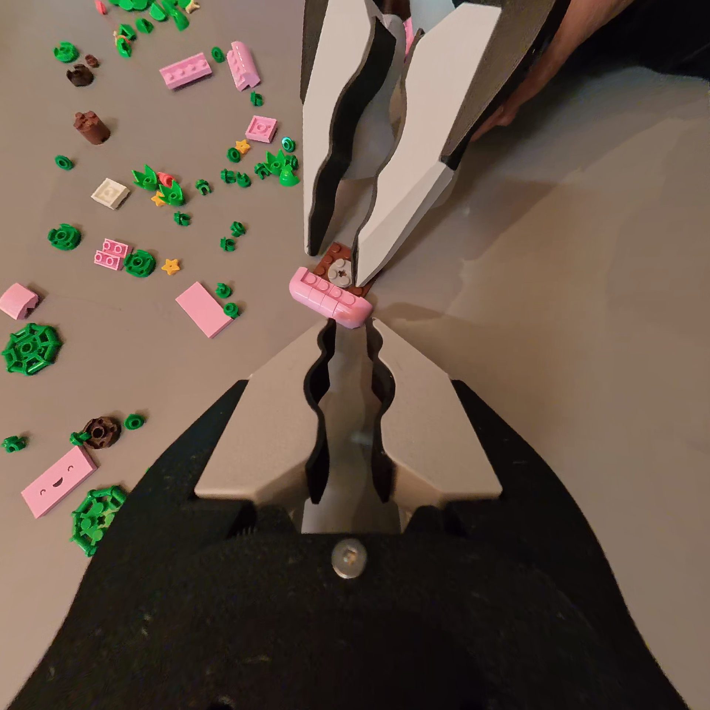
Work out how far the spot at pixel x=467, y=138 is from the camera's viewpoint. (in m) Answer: 0.105 m.
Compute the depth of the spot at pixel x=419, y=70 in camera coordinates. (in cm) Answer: 10.5 cm.
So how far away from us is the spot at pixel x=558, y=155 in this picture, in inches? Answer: 7.1 in.
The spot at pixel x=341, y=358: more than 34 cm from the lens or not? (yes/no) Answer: No.
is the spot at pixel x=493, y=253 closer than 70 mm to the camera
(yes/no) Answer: No.
